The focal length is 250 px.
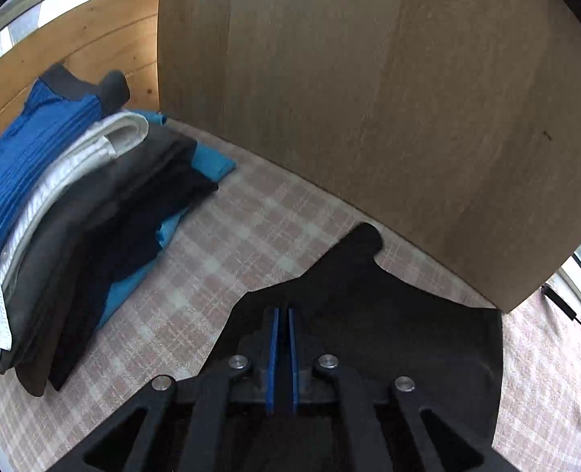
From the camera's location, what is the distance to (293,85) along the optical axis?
0.193 m

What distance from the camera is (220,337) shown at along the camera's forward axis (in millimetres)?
161

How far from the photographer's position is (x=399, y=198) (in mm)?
194

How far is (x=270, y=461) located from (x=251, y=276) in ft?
0.455

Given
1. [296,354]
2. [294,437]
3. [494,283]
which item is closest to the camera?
[296,354]

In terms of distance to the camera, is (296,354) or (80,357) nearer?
(296,354)

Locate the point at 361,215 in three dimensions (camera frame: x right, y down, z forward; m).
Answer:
(0.066, -0.020, 0.226)

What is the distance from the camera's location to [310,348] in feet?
0.285

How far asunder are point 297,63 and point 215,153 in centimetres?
12.7

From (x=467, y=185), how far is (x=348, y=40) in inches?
5.48

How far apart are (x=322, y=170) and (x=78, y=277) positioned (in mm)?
225

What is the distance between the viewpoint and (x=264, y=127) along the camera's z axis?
0.241 m

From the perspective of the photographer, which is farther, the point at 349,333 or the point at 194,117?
the point at 194,117

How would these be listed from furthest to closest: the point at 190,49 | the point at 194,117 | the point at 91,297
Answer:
the point at 194,117
the point at 190,49
the point at 91,297

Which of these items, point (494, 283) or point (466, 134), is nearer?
point (466, 134)

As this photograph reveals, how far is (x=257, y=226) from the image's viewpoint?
21.6cm

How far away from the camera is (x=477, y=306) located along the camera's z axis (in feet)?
0.574

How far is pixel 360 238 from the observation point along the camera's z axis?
0.684 ft

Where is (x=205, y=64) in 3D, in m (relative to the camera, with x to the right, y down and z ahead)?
(-0.098, -0.205, 0.233)

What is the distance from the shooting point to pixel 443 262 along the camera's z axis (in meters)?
0.194

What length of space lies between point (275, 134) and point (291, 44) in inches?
3.75

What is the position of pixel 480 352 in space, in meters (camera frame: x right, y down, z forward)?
(0.158, 0.092, 0.144)

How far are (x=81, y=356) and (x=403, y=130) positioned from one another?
1.048 feet
